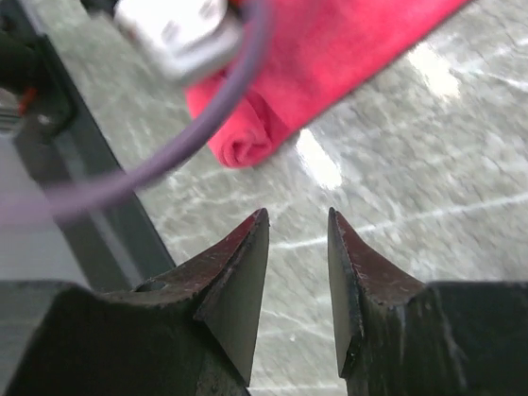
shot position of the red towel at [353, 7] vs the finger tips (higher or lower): higher
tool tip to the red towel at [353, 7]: 22.0cm
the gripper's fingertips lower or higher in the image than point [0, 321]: higher
